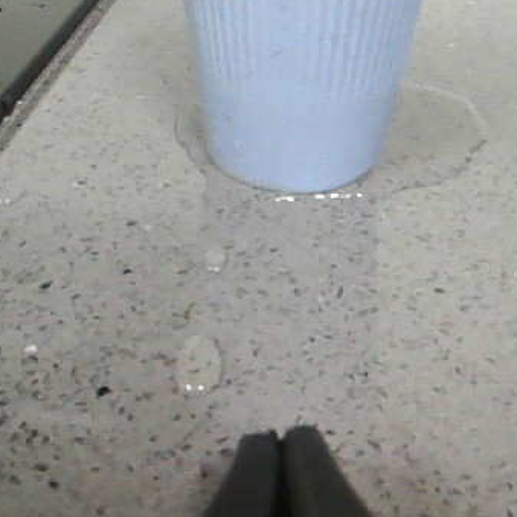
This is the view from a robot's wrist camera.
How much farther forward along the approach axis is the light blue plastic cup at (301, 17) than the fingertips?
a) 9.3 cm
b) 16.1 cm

a)

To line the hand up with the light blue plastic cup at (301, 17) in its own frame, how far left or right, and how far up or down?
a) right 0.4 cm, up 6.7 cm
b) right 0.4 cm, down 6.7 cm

a)

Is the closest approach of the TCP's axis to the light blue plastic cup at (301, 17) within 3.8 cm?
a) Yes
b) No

b)

